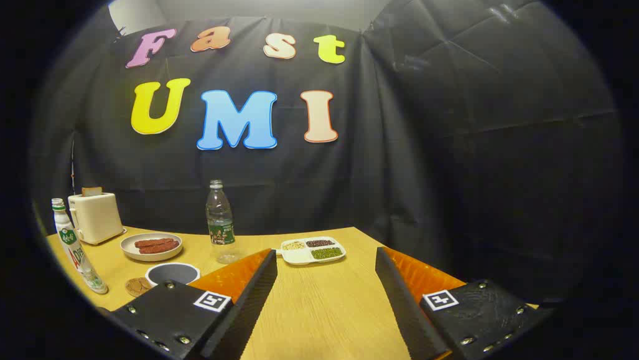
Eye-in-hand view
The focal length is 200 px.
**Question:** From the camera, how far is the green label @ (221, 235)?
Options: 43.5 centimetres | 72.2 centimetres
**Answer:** 43.5 centimetres

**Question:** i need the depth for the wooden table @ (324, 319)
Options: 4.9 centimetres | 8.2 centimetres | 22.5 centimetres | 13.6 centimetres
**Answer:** 22.5 centimetres

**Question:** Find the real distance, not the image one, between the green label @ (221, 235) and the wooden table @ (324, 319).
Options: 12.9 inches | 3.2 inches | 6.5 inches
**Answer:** 12.9 inches

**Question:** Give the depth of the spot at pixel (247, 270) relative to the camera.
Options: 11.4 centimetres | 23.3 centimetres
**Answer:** 11.4 centimetres

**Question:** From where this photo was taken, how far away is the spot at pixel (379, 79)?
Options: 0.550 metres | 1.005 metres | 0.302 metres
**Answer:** 1.005 metres

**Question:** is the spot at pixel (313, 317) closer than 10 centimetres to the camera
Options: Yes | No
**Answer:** No

